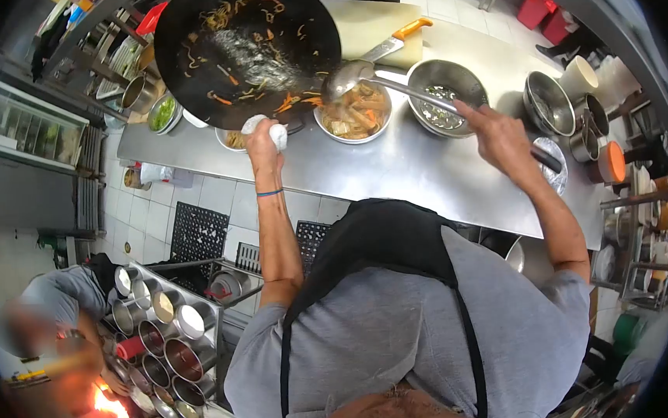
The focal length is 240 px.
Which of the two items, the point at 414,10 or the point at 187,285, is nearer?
the point at 414,10

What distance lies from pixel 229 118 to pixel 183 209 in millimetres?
1428

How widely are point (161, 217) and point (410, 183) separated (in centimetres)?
179.7

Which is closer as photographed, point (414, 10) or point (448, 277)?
point (448, 277)

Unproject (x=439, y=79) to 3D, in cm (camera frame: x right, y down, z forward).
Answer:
(27.0, -32.5, 50.2)

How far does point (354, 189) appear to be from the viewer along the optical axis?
0.611 meters

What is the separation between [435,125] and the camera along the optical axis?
553mm

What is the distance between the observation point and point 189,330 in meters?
0.580

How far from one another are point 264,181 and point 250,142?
0.254 ft

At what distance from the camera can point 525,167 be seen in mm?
276

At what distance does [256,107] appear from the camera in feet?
1.553

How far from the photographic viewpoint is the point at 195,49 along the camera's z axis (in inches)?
15.47

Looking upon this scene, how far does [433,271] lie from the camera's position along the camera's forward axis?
0.254 m

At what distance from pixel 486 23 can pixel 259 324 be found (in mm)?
2562

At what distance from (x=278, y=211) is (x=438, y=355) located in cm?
37.1

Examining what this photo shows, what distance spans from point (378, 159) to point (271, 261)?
36.3 cm

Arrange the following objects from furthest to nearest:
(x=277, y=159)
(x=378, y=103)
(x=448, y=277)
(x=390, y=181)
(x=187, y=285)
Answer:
(x=187, y=285)
(x=390, y=181)
(x=378, y=103)
(x=277, y=159)
(x=448, y=277)

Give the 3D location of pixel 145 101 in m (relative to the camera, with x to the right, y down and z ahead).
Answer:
(-0.742, -0.419, 0.654)

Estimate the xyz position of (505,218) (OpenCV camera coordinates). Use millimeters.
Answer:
(472, 29, 540)

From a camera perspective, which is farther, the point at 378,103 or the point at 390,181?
the point at 390,181

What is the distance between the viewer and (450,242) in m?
0.295

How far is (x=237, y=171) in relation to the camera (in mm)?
761

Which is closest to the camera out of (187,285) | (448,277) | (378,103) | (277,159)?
(448,277)
